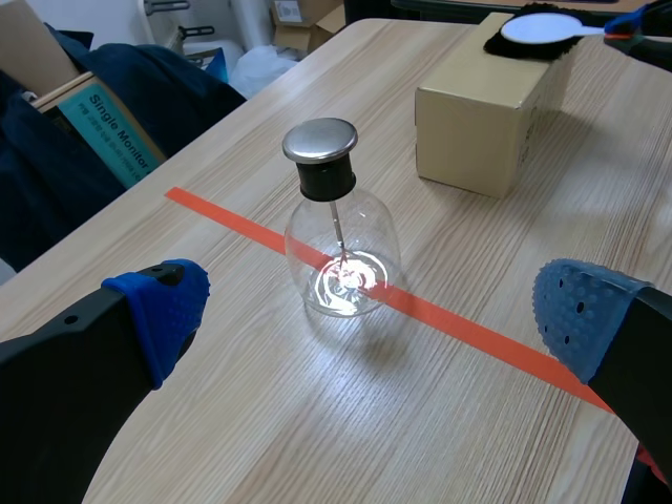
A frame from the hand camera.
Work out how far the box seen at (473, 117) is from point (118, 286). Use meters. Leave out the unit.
0.352
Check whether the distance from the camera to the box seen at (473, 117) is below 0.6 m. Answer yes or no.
yes
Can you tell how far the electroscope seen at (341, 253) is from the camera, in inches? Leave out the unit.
12.3
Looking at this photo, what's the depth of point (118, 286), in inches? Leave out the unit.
3.3
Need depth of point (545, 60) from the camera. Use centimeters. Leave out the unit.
37.2
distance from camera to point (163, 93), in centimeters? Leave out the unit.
60.8
